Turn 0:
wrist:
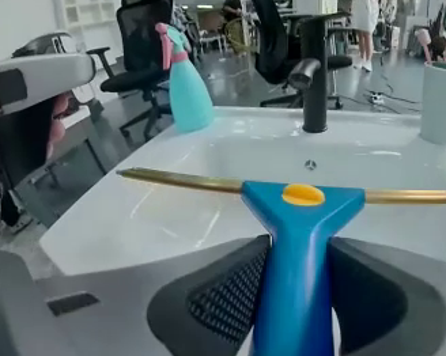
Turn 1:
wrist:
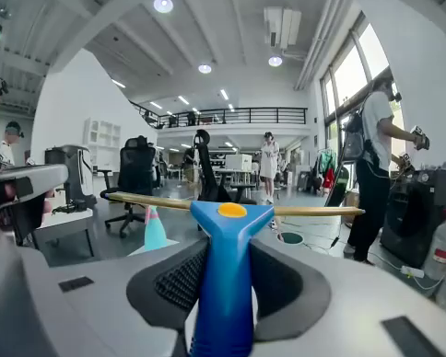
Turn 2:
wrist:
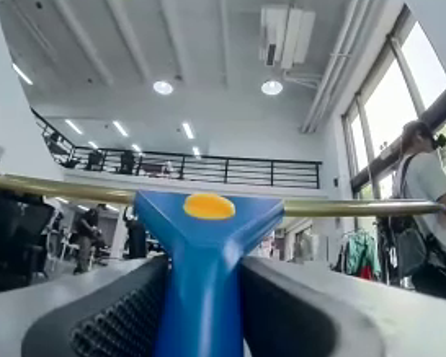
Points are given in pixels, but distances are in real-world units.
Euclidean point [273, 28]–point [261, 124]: 3.18m
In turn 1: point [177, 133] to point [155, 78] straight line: 3.82m
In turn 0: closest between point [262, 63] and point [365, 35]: Point [262, 63]
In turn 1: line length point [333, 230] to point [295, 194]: 2.78m
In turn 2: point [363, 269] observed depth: 4.16m
